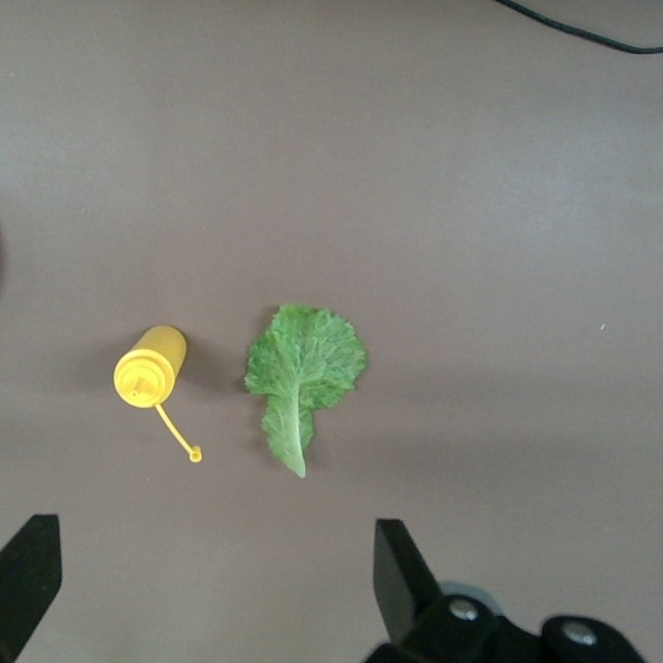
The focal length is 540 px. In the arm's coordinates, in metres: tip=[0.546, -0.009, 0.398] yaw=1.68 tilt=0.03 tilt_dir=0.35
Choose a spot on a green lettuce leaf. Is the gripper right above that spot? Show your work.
Green lettuce leaf: pixel (307, 361)
Where the gripper would land: (241, 338)
Offset right in the image ≈ 0.066 m
Offset up in the image ≈ -0.021 m
Image right, in the arm's axes = (cos(yaw), sin(yaw)) = (cos(1.68), sin(1.68)) = (-0.109, 0.994)
Image up, in the arm's axes = (-sin(yaw), cos(yaw)) = (-0.994, -0.109)
Move = offset right × image right + offset up × image up = 0.066 × (-0.109, 0.994) + (-0.021) × (-0.994, -0.109) = (0.014, 0.068) m
Goal = tip + move = (0.546, -0.009) + (0.014, 0.068) = (0.560, 0.059) m
Distance to move = √(0.014² + 0.068²) = 0.069 m
Lined up (within 0.02 m)? 0.069 ≥ 0.02, so no
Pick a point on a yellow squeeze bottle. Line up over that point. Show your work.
Yellow squeeze bottle: pixel (147, 371)
Where the gripper would land: (241, 338)
Offset right in the image ≈ -0.070 m
Offset up in the image ≈ -0.001 m
Image right, in the arm's axes = (cos(yaw), sin(yaw)) = (cos(1.68), sin(1.68)) = (-0.109, 0.994)
Image up, in the arm's axes = (-sin(yaw), cos(yaw)) = (-0.994, -0.109)
Move = offset right × image right + offset up × image up = -0.070 × (-0.109, 0.994) + (-0.001) × (-0.994, -0.109) = (0.009, -0.069) m
Goal = tip + move = (0.546, -0.009) + (0.009, -0.069) = (0.555, -0.078) m
Distance to move = √(0.009² + (-0.069)²) = 0.070 m
Lined up before moving (within 0.02 m)? 0.070 ≥ 0.02, so no
